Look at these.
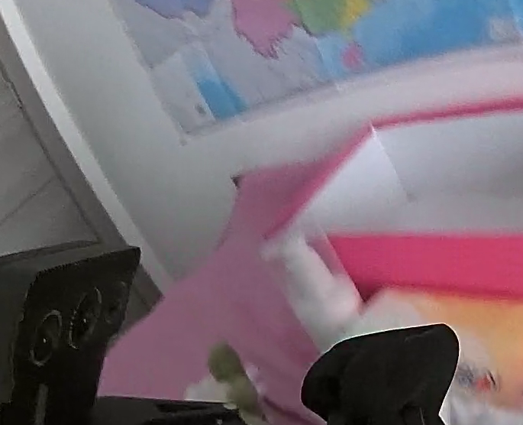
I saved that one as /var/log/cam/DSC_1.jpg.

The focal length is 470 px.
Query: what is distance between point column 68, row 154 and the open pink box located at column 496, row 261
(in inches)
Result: 59.2 in
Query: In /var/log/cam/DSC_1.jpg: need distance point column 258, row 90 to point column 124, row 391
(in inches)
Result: 17.2 in
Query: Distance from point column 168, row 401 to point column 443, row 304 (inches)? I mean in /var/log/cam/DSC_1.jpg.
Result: 6.3 in
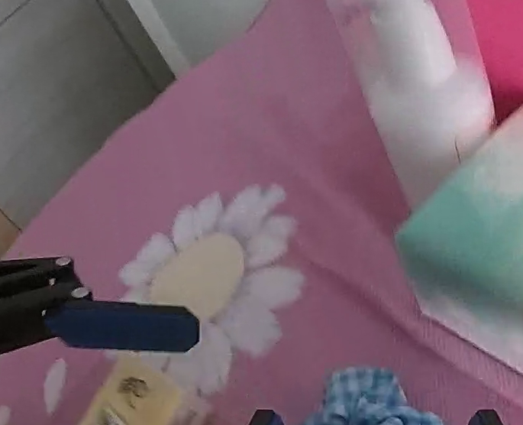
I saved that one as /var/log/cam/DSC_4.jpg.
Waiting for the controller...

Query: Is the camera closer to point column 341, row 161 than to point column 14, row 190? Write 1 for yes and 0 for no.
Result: 1
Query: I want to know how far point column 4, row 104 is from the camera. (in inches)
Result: 48.5 in
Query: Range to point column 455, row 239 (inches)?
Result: 4.9 in
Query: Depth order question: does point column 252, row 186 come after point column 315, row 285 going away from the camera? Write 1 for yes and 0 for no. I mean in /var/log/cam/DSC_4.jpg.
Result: 1
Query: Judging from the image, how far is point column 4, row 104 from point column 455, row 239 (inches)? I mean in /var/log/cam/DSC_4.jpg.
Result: 56.1 in
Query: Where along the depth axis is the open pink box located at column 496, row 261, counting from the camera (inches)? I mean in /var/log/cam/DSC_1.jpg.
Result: 8.9 in
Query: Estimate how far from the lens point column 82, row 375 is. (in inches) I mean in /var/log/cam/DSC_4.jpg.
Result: 10.2 in
